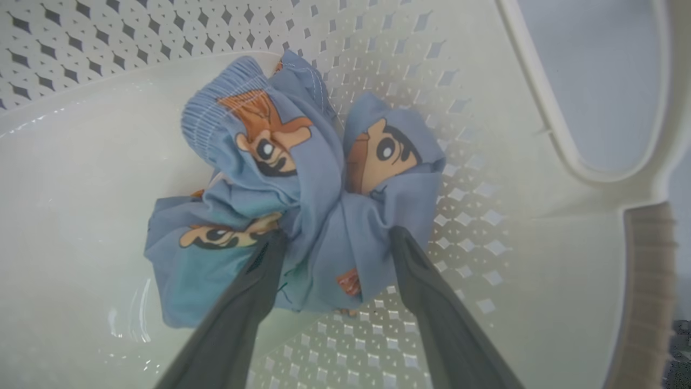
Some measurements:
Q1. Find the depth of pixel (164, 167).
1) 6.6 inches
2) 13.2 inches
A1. 1

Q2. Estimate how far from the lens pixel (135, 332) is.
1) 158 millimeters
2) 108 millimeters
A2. 1

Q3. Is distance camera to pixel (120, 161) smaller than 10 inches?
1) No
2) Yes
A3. 2

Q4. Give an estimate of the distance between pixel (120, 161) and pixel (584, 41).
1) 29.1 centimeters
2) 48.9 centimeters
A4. 2

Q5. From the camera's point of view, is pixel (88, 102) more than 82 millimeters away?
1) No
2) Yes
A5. 2

